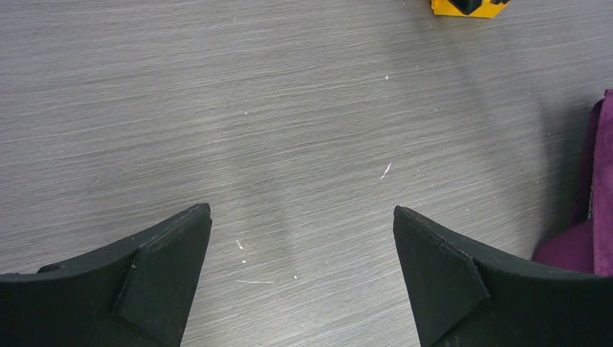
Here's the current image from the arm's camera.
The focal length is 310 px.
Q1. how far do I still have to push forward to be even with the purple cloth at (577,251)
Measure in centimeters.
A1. 7.4cm

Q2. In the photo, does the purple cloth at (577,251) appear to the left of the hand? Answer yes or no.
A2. No

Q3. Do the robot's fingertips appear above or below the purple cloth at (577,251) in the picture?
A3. Above

